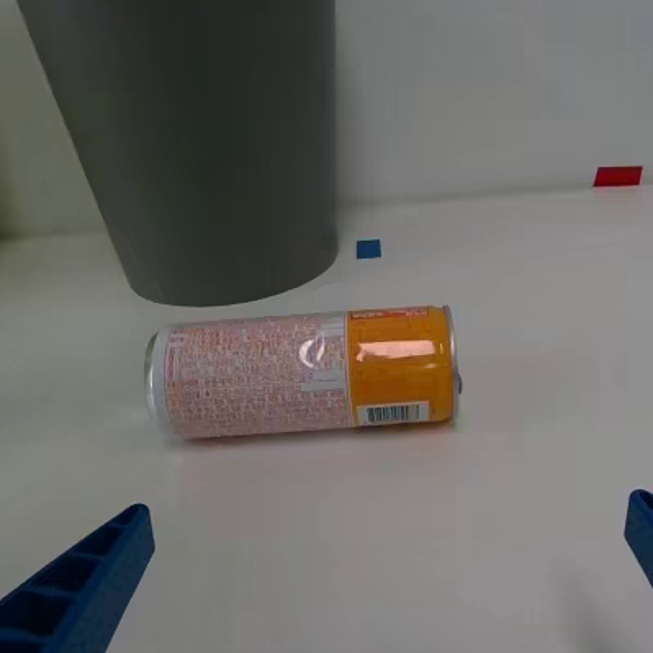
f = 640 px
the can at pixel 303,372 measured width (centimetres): 5.3
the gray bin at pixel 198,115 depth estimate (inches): 14.1
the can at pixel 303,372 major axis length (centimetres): 13.1
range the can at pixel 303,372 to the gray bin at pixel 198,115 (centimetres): 17.7
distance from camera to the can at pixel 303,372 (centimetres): 27.0
